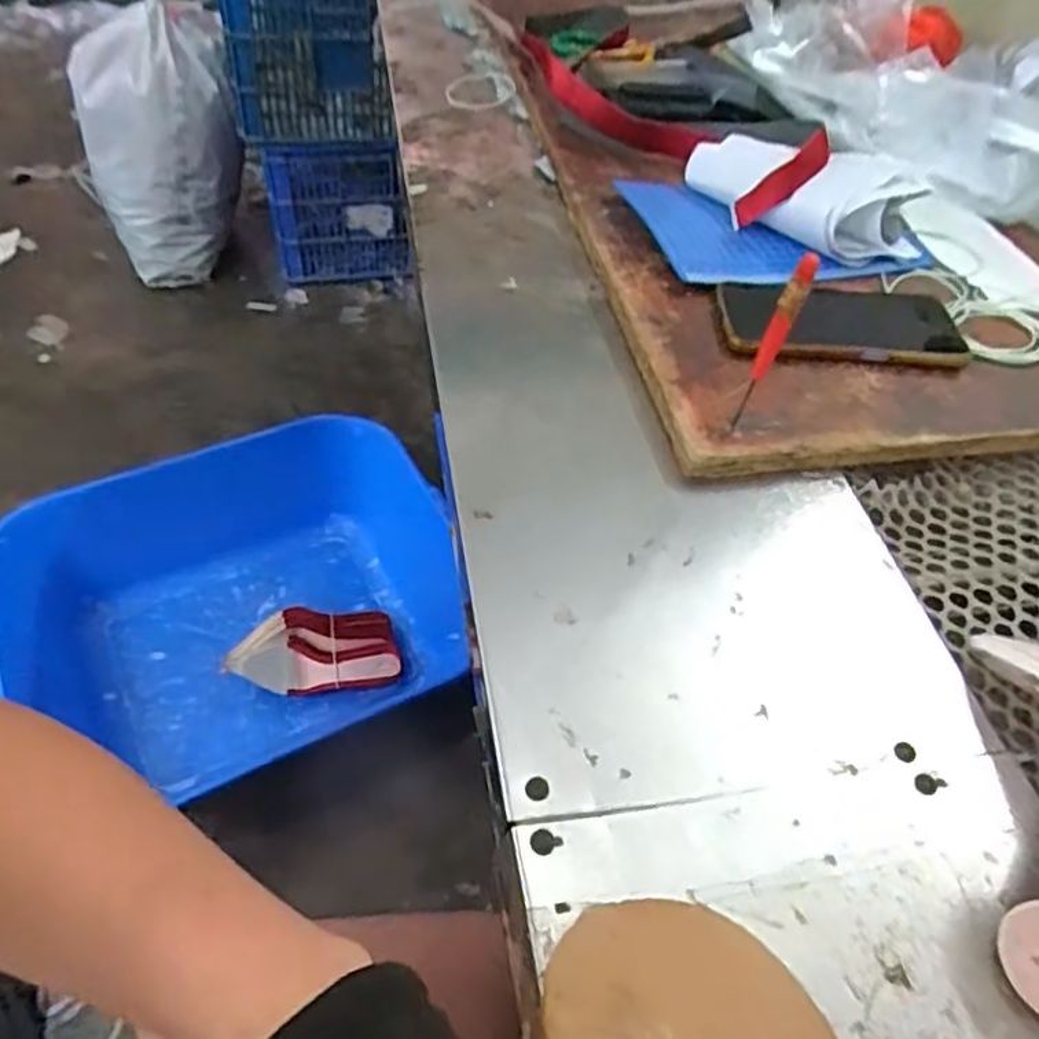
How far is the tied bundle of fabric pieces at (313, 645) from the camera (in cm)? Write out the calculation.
Endpoints: (224, 659), (403, 660)
Physical size ~ 25.5 cm
Size in the image = sqrt((403 - 224)**2 + (660 - 659)**2) = 179 px
Focal length ~ 800 px
Distance from the camera = focal length * physical size / size in the image = 800 * 25.5 / 179 = 114.0 cm
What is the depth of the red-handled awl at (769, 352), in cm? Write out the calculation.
Endpoints: (816, 254), (730, 428)
Physical size ~ 10.5 cm
Size in the image = sqrt((816 - 730)**2 + (428 - 254)**2) = 194 px
Distance from the camera = focal length * physical size / size in the image = 800 * 10.5 / 194 = 43.3 cm
